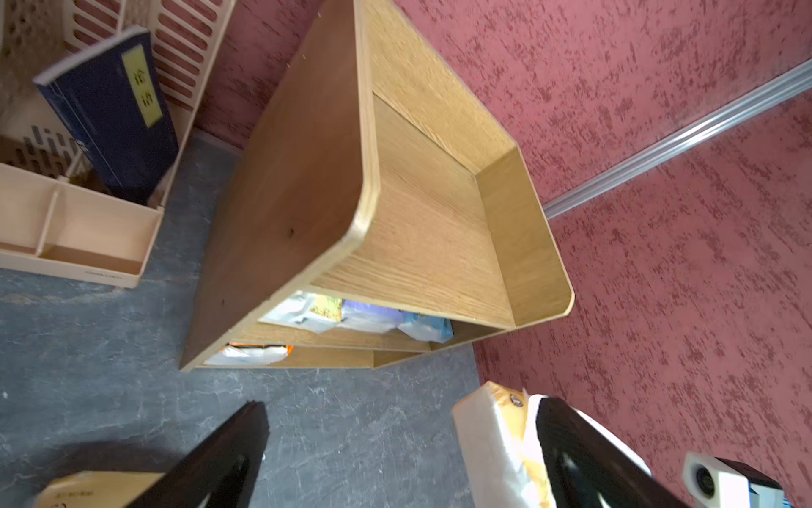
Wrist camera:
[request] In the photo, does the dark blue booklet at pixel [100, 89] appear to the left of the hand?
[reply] Yes.
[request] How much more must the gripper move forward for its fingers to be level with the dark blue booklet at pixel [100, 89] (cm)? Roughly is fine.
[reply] 28
